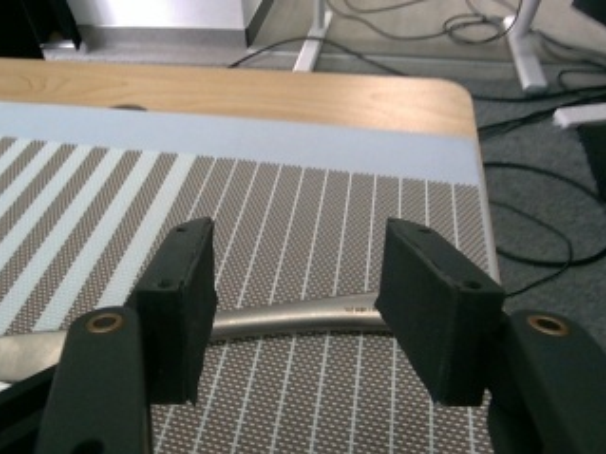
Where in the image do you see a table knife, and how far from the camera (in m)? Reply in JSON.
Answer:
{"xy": [280, 323], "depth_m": 0.166}

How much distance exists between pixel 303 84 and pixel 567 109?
4.215 feet

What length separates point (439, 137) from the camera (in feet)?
0.815

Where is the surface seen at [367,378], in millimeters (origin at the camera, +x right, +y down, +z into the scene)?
(23, 56, 154)

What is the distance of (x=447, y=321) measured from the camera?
0.256 feet

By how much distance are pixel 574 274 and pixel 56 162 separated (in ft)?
3.498

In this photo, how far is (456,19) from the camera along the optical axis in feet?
5.849

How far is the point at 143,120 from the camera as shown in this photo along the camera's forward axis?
0.261 meters

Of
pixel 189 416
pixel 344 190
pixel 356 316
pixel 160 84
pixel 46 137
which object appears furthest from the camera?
pixel 160 84

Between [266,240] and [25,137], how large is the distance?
18.5 cm

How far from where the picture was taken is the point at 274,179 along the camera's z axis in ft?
0.735

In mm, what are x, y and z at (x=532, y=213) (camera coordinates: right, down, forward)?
(573, -33, 1092)

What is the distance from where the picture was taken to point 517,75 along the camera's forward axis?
1.490 metres

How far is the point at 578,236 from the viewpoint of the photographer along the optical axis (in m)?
1.044

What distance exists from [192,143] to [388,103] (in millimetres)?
147

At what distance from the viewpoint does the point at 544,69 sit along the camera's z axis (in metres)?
1.527

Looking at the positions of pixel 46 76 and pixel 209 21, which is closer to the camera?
pixel 46 76

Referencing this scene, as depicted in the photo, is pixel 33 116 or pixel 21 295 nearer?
pixel 21 295
